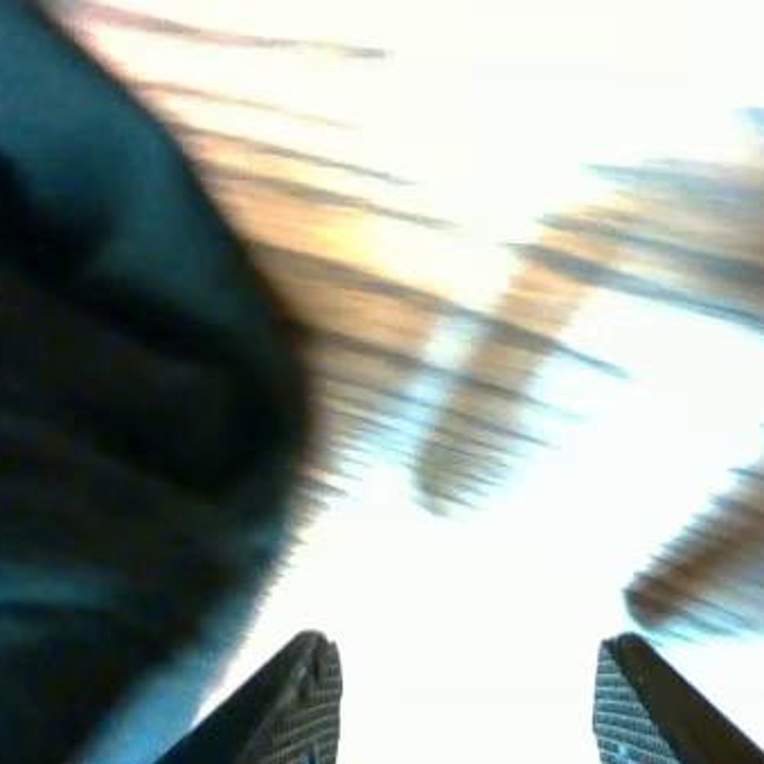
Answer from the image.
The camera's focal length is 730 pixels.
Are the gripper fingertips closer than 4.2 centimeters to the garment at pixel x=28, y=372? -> no
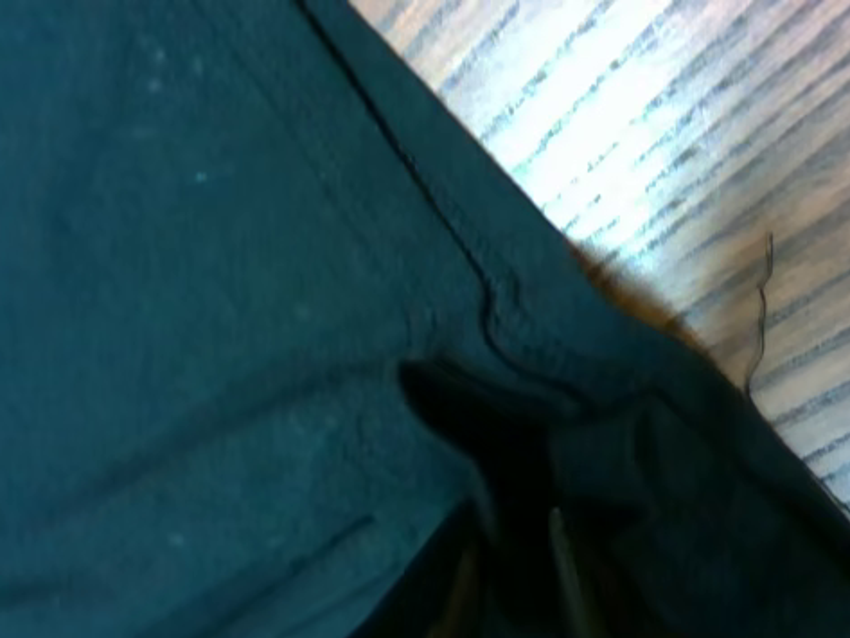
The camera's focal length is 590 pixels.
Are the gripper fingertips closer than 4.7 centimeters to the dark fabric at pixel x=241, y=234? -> no
